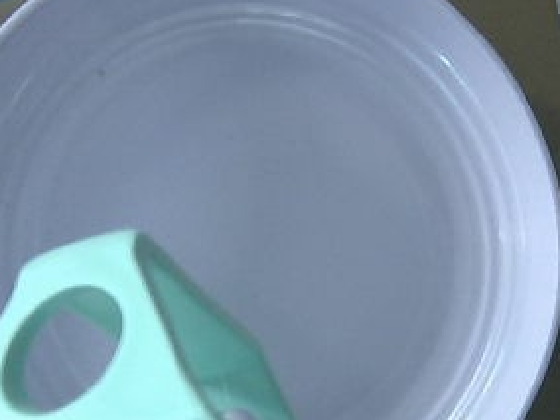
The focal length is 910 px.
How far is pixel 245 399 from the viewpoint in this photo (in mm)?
221

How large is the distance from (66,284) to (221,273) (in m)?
0.14

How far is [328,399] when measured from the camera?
0.30 meters

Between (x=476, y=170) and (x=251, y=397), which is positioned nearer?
(x=251, y=397)

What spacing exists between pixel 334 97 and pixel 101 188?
82 millimetres

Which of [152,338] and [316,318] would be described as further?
[316,318]

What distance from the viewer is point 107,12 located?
0.30 meters

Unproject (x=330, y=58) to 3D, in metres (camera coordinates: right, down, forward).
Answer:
(0.017, -0.049, 0.305)

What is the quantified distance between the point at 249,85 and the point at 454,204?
78 millimetres

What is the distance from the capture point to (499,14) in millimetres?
311

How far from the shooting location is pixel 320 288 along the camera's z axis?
301mm

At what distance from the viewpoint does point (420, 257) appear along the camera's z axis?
0.983 feet

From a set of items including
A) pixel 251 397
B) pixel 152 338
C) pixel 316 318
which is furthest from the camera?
pixel 316 318

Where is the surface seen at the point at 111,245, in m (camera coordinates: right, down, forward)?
(-0.031, 0.007, 0.175)

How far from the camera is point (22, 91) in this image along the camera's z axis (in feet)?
0.98

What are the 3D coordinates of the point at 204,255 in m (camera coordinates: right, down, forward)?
(-0.025, 0.015, 0.303)

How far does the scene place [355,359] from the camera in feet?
0.98

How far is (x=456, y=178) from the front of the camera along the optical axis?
0.30 metres

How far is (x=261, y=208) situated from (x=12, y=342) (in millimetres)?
151

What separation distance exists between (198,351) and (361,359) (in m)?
0.11

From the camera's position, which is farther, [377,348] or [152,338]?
[377,348]

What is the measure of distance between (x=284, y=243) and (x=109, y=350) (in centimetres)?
6.7

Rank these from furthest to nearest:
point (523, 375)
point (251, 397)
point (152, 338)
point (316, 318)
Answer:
point (316, 318), point (523, 375), point (251, 397), point (152, 338)
